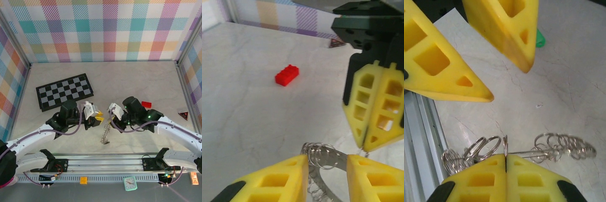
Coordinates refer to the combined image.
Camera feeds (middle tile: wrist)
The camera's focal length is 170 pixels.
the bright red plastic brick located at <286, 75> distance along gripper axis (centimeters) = 33.1
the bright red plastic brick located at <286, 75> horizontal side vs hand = left
